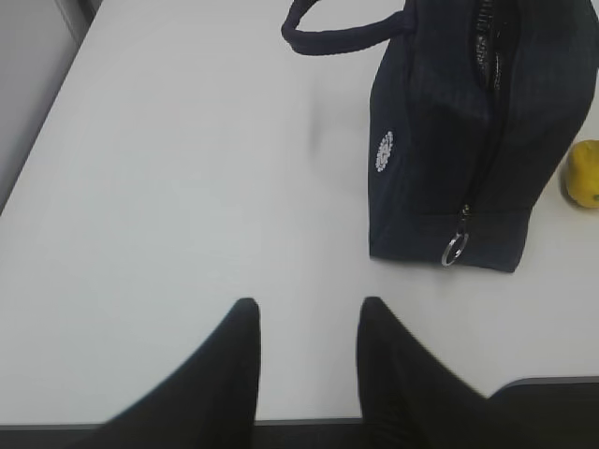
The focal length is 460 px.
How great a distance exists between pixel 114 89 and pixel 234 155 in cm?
21.3

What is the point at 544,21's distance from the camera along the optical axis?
0.279 metres

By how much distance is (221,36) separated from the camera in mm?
654

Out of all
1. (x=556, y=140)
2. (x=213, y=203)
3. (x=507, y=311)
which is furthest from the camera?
(x=213, y=203)

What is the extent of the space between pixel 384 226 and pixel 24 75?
469 mm

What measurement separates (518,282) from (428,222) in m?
0.103

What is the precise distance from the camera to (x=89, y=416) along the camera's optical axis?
0.349 m

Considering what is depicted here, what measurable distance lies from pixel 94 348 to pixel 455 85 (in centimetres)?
34.1

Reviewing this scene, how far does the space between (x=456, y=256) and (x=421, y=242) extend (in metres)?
0.031

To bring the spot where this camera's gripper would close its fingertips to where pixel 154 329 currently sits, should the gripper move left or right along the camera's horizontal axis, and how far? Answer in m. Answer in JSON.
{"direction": "left", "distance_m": 0.123}

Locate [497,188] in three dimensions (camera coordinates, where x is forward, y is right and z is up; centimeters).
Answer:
(32.5, 13.9, 1.4)

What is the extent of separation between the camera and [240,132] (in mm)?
529

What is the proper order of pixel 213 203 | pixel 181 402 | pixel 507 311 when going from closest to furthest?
pixel 181 402 < pixel 507 311 < pixel 213 203

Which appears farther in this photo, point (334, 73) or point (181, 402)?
point (334, 73)

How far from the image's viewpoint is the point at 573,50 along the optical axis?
275 millimetres

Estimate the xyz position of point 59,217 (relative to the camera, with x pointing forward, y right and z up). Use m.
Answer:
(0.473, -0.244, -0.009)

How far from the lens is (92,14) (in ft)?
2.300

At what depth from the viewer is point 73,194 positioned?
49.1 centimetres

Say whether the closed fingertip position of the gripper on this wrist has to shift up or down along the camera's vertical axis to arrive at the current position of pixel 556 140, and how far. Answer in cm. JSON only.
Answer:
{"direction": "up", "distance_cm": 7.9}

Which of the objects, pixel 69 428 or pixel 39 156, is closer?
pixel 69 428

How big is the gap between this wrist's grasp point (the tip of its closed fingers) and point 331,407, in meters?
0.246

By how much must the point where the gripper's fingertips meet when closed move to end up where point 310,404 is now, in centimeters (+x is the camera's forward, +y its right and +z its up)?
(22.2, 0.5, -10.9)

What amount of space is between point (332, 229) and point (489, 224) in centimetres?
14.0

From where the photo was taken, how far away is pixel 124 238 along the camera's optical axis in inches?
17.68

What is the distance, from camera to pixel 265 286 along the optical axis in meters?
0.404

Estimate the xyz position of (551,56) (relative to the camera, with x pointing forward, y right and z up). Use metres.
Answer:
(0.276, 0.150, 0.091)

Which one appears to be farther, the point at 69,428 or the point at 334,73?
the point at 334,73
